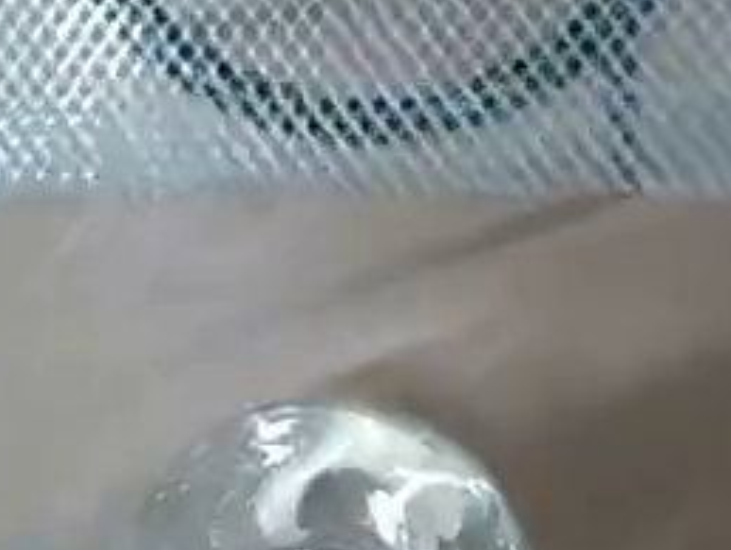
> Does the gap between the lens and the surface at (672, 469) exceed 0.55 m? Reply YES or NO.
NO
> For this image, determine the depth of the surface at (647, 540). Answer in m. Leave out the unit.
0.254
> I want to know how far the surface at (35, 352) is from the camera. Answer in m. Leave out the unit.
0.267
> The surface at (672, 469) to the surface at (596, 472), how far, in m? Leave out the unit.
0.018
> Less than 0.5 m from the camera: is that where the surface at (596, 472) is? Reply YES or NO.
YES
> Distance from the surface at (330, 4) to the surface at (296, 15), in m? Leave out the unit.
0.004
